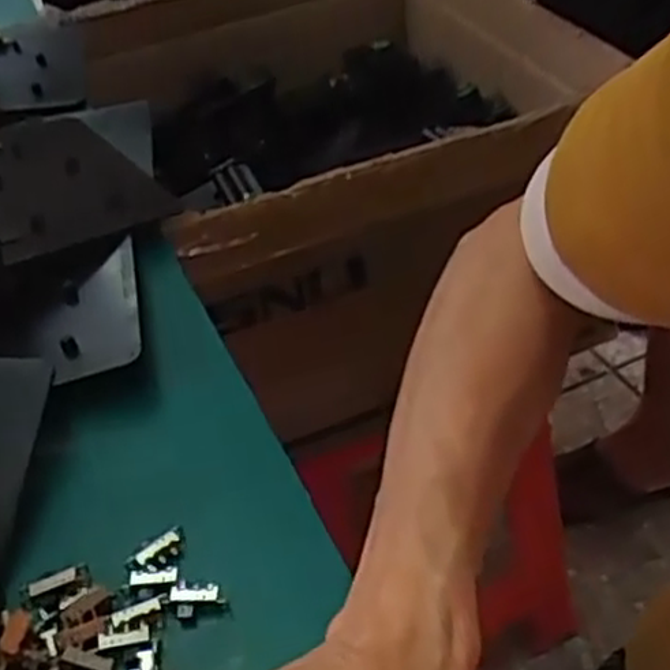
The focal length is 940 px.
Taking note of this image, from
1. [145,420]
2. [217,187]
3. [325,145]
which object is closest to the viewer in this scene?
[145,420]

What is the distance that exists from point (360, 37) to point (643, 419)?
0.580 metres

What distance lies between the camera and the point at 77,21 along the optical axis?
85.9cm

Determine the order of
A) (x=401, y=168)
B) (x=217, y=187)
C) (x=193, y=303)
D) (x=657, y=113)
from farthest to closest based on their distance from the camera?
(x=217, y=187) > (x=401, y=168) > (x=193, y=303) > (x=657, y=113)

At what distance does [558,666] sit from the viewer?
3.593 ft

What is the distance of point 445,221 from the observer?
63.9 cm

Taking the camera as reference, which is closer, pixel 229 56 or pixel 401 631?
pixel 401 631

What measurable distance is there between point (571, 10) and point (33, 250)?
0.513 m

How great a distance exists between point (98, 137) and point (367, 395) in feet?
0.930

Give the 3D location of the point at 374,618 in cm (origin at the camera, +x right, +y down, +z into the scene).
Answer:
(1.0, 7.3, 24.4)

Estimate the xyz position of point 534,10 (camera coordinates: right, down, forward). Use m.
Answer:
(0.162, -0.264, 0.754)

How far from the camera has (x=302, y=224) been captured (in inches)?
23.33

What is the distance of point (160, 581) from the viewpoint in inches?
12.83

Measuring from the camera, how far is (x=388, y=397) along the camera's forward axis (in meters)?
0.722

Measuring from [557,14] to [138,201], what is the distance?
1.402ft

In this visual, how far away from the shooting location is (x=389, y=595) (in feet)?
0.824

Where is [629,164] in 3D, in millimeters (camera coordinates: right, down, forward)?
(91, -53, 288)

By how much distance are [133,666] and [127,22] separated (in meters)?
0.694

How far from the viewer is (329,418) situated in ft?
2.341

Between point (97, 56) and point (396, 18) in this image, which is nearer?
point (97, 56)

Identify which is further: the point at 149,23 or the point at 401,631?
the point at 149,23

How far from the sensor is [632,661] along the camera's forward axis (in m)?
0.451

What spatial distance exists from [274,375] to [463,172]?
0.193 meters
